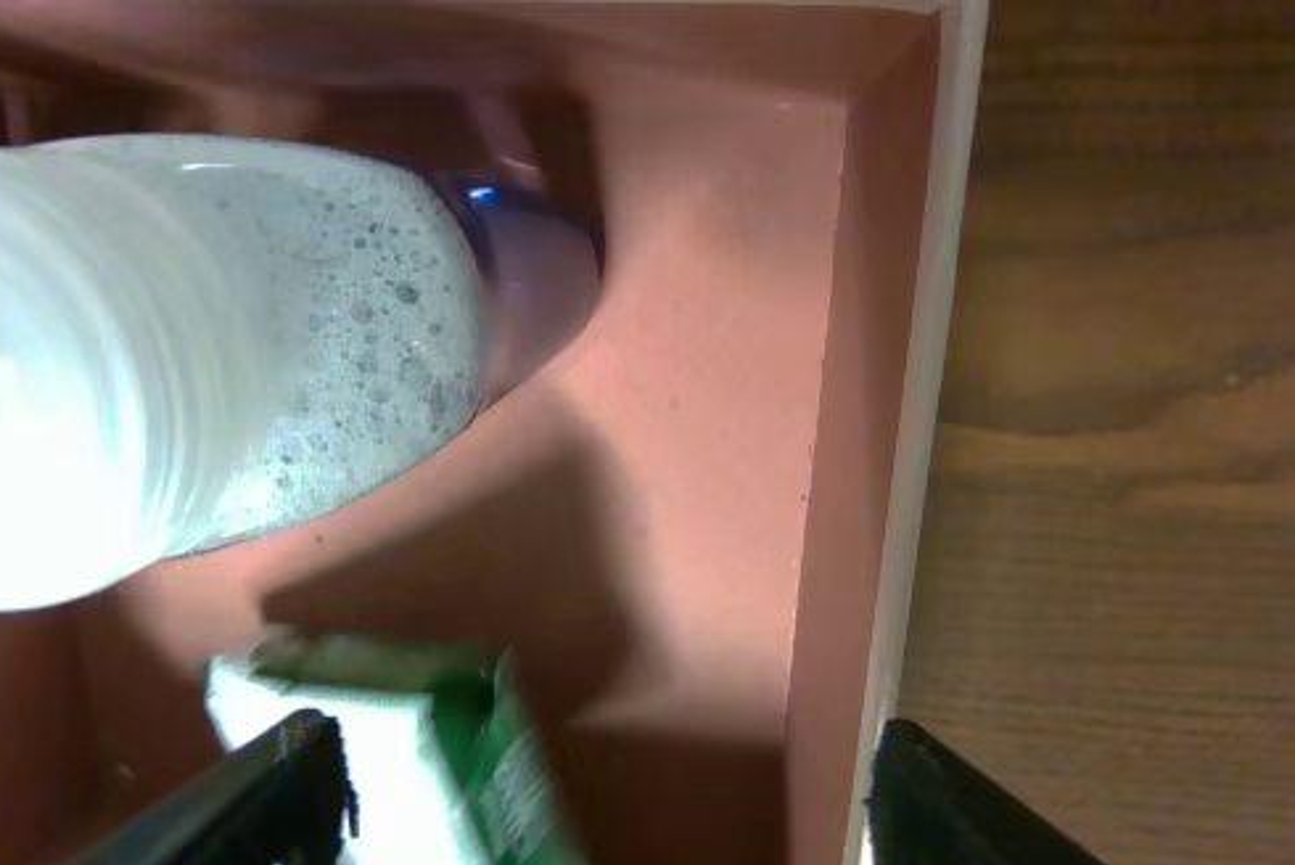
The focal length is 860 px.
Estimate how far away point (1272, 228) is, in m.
0.165
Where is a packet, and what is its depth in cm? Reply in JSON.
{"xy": [432, 792], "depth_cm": 18.0}
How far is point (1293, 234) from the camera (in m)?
0.165
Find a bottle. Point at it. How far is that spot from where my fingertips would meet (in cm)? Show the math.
Where the fingertips would meet: at (595, 788), depth ≈ 9.5 cm
Bottle: at (107, 345), depth ≈ 7.1 cm
Ahead = object depth - fingertip depth = 7.1 - 9.5 = -2.4 cm
Right of the fingertips ≈ -4.1 cm
Down from the fingertips ≈ -4.5 cm
Distance = sqrt(ahead^2 + right^2 + down^2) = sqrt((-2.4)^2 + (-4.1)^2 + (-4.5)^2) = 6.5 cm
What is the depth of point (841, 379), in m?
0.162
